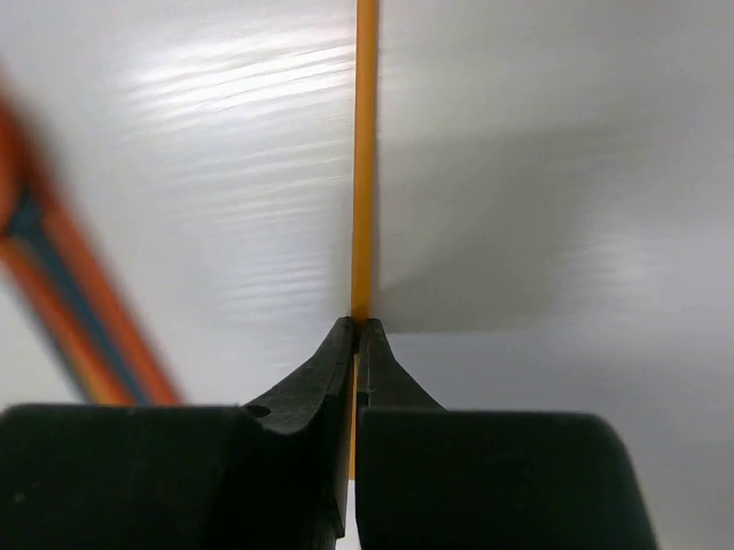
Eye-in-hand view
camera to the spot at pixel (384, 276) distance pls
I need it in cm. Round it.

Relative to the camera, the spot at pixel (384, 276) sits at a depth of 14 cm.

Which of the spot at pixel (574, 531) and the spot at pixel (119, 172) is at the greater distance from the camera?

Measured from the camera, the farther of the spot at pixel (574, 531) and the spot at pixel (119, 172) is the spot at pixel (119, 172).

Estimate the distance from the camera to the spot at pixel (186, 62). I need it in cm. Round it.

The range from the camera to the spot at pixel (186, 62) is 12 cm.

